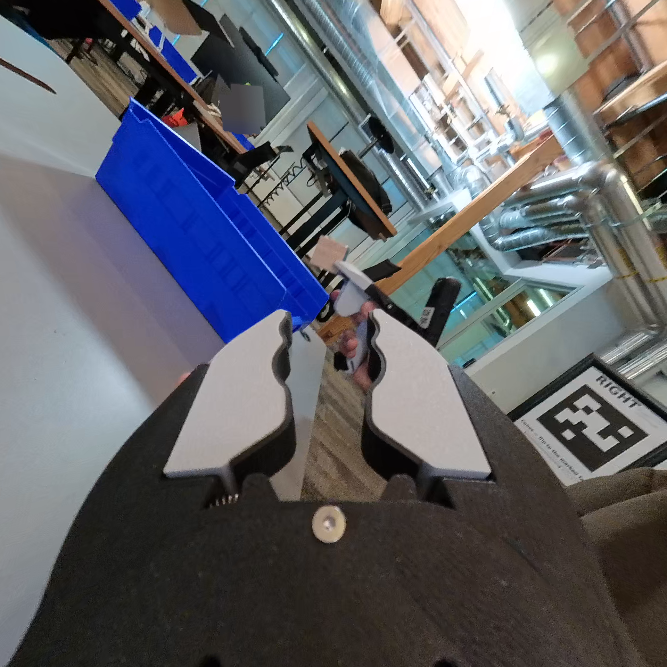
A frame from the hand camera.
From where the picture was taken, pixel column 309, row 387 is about 43.2cm away.
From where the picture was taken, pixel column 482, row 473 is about 6.2cm away.
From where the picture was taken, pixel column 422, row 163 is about 464.4cm away.
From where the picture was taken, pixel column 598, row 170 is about 190.7cm away.
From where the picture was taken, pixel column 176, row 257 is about 32.6cm away.
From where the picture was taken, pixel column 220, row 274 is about 31.3cm away.
